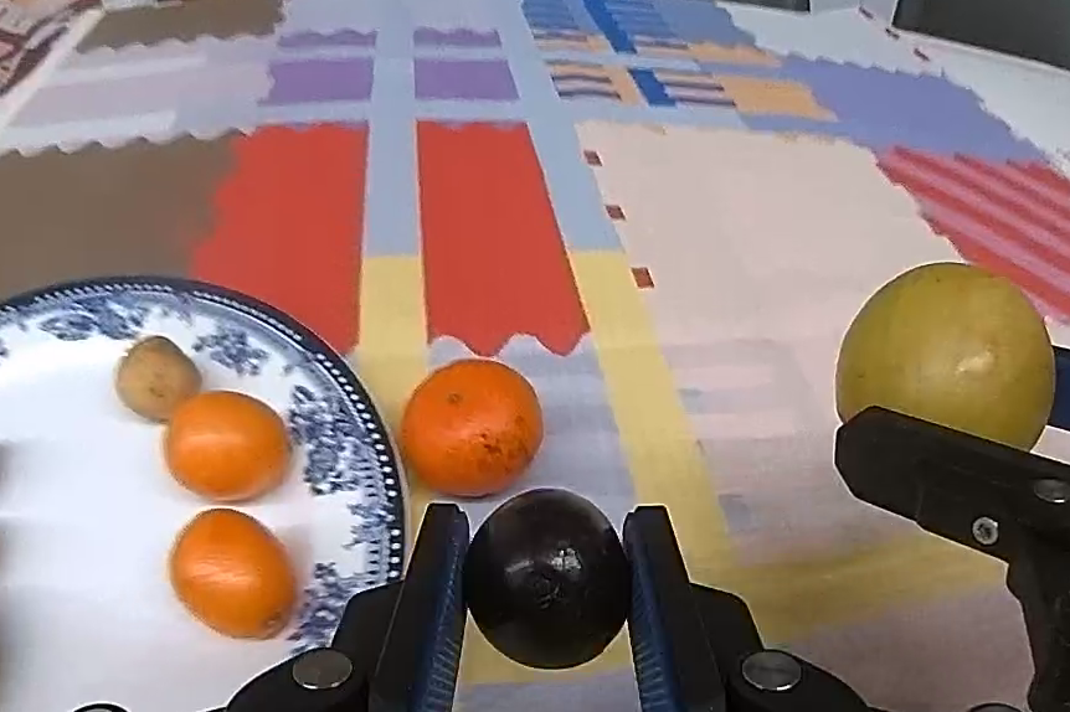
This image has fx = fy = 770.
On the image's horizontal axis, does the dark round fruit at (549,581) fall left or right of the blue-and-white plate at (58,560)?
right

depth check: moving the dark round fruit at (549,581) to the blue-and-white plate at (58,560), does it go closer to the camera or farther from it?
farther

To reach the blue-and-white plate at (58,560), which way would the orange at (471,426) need to slide across the image, right or left?
left

If someone dragged the dark round fruit at (549,581) to the orange at (471,426), would that drag bring the object closer to the camera or farther from it?
farther

With the gripper fingers opening to 3 centimetres, is the orange at (471,426) too wide to fit between them? (Y/N)
Y

To get to the orange at (471,426), does the blue-and-white plate at (58,560) need to travel up or down in the frame?
up

